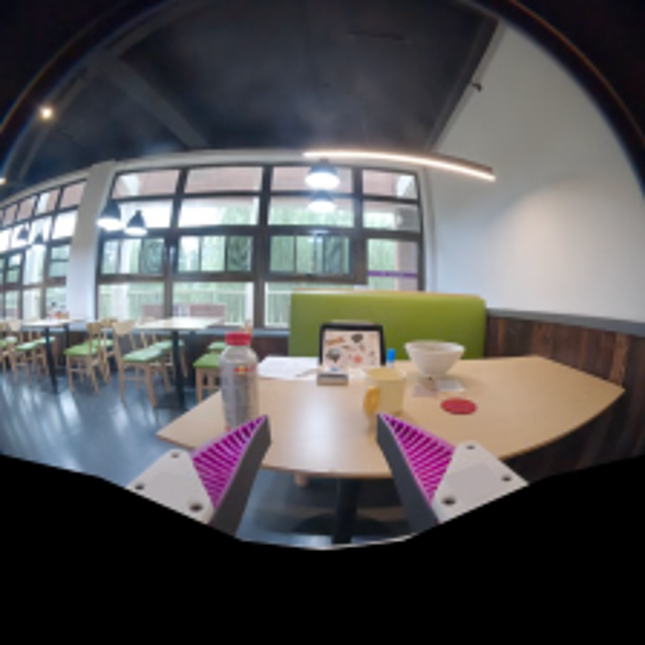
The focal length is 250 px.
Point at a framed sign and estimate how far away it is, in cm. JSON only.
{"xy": [349, 349], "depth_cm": 97.6}
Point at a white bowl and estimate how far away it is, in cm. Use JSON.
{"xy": [436, 361], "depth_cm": 68.5}
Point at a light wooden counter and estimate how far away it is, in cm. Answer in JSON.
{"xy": [318, 427], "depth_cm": 44.9}
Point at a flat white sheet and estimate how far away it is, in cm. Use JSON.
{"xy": [286, 370], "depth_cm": 86.3}
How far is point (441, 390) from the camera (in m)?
0.625
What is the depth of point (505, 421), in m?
0.381
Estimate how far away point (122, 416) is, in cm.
166.9
